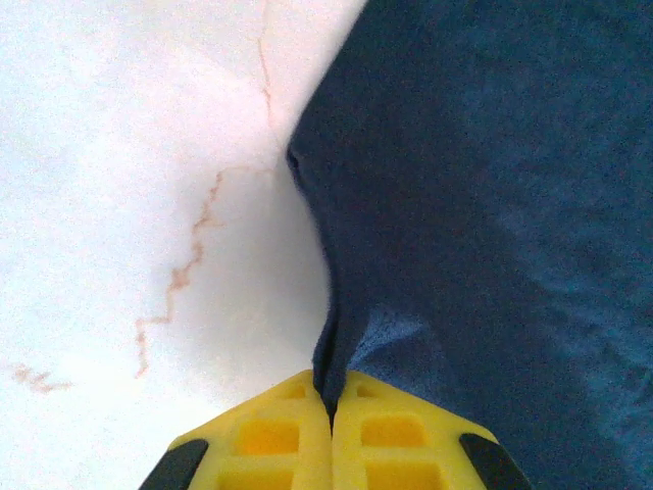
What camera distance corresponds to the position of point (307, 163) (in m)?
0.15

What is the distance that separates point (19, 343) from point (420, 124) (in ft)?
0.53

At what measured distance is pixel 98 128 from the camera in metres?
0.13

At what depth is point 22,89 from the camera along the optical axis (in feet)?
0.41

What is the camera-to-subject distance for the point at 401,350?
0.17 m

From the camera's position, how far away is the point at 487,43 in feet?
0.52

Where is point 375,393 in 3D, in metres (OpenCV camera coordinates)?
(0.010, 0.029, 0.079)

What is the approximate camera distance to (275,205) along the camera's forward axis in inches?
5.83

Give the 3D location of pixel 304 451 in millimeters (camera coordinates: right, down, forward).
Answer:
(-3, 32, 61)

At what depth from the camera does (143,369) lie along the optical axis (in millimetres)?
143

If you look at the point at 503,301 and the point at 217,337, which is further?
the point at 503,301

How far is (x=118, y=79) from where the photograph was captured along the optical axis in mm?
131

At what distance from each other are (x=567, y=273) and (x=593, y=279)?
1.4 centimetres

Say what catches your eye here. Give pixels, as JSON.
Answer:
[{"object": "navy cloth", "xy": [347, 347]}]

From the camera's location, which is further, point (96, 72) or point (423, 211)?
point (423, 211)

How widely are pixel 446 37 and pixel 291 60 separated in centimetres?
6.1

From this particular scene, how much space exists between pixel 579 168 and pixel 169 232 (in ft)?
0.56
